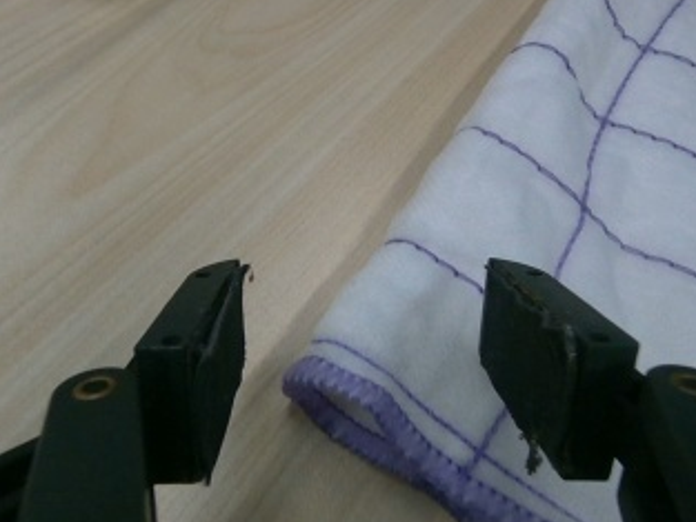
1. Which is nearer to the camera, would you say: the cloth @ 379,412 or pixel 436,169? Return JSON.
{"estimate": "cloth @ 379,412"}
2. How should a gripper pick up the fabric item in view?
Pinch a folded edge gently and lift.
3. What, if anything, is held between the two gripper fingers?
Nothing appears to be gripped.
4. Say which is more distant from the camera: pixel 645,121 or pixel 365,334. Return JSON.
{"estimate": "pixel 645,121"}
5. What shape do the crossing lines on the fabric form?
The crossing lines form a grid of roughly rectangular cells.
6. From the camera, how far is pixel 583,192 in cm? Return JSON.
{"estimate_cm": 15.6}
